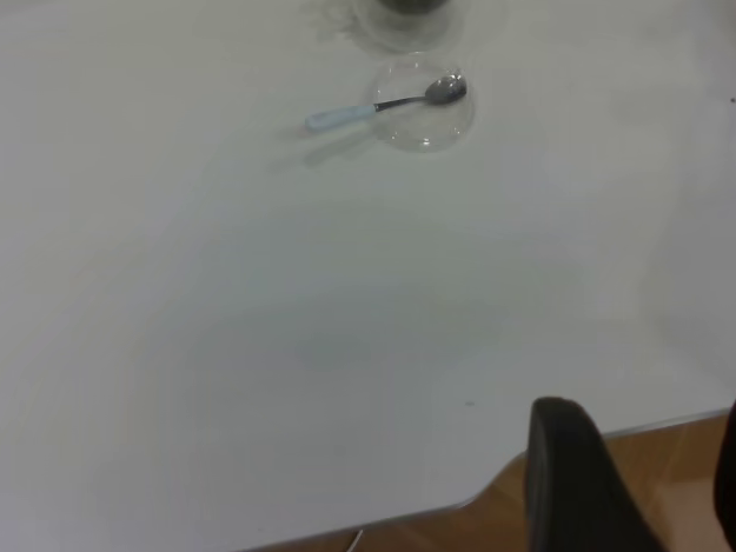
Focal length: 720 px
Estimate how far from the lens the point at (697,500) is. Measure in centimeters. 124.2
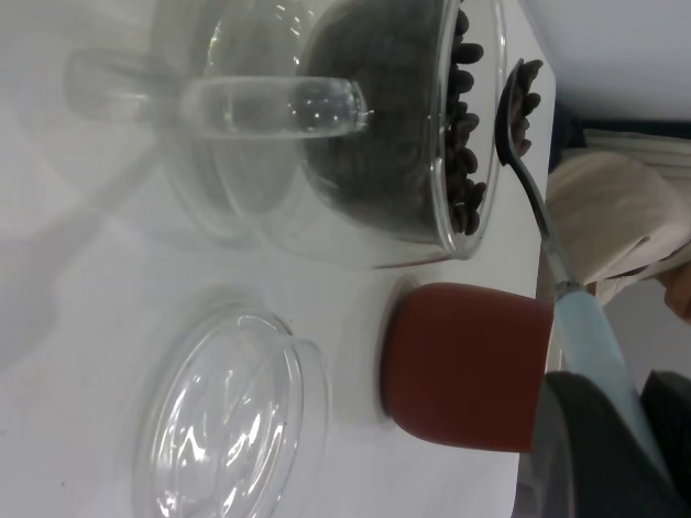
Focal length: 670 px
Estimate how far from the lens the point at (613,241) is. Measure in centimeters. 103.2
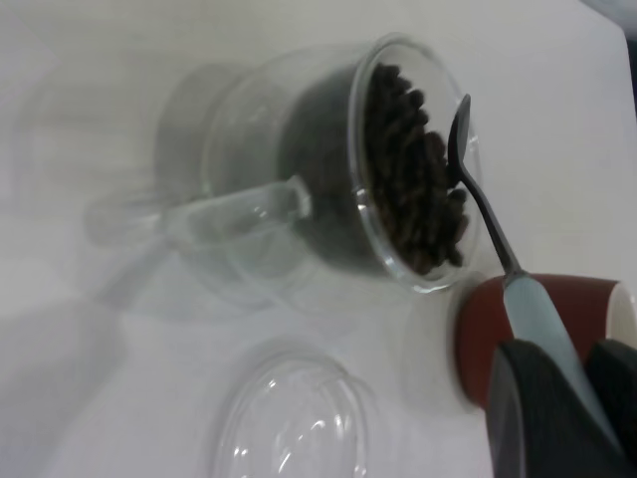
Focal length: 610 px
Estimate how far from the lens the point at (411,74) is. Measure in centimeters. 20.7
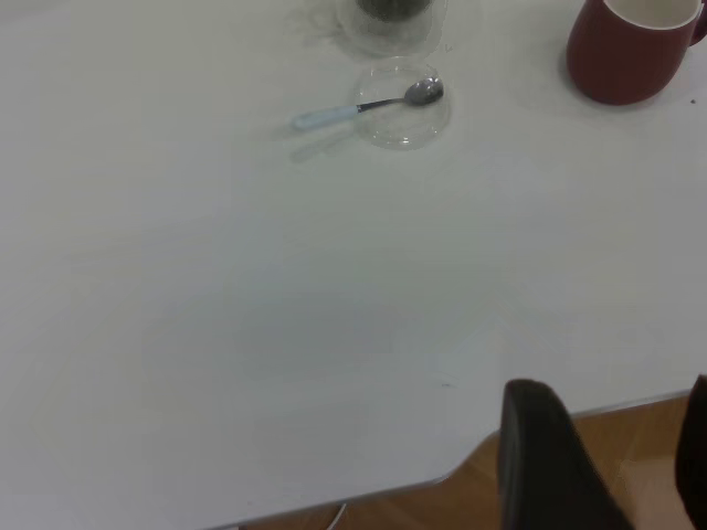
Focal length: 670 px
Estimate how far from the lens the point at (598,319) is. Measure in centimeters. 49.3
